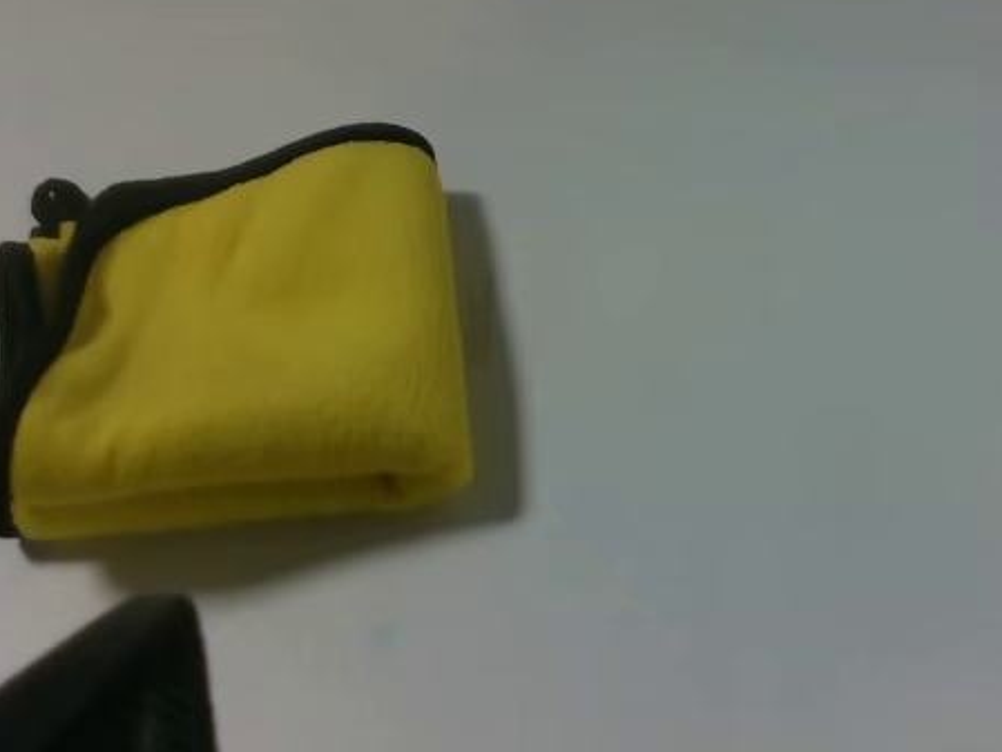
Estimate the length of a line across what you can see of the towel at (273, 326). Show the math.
Actual span ≈ 14.9 cm
Edges: (0, 350), (456, 311)
Span in pixels = √((456 − 0)² + (350 − 311)²) = 458 px
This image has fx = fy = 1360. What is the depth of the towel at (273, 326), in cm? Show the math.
Distance = focal length × actual span ÷ span in pixels = 1360 × 14.9 ÷ 458 = 44.2 cm
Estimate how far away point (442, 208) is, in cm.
51.6
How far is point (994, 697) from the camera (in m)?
0.40
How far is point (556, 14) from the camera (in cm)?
62.3
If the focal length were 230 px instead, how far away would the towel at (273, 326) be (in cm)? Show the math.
Distance = focal length × actual span ÷ span in pixels = 230 × 14.9 ÷ 458 = 7.5 cm
